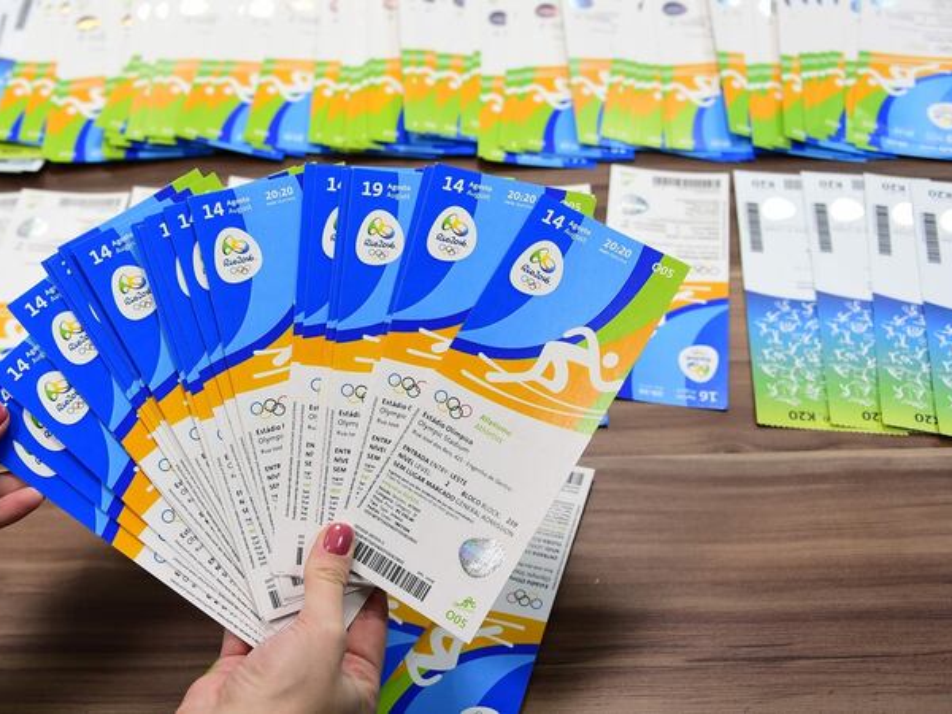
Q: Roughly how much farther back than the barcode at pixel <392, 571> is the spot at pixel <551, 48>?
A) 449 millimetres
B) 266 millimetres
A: B
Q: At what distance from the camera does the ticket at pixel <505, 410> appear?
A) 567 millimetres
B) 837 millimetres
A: A
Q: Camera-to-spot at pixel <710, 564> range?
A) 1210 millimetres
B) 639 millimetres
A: B
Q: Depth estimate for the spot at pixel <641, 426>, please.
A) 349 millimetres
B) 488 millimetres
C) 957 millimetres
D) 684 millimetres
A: D
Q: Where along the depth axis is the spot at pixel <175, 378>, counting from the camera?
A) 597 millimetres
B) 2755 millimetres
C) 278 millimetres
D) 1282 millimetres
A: A
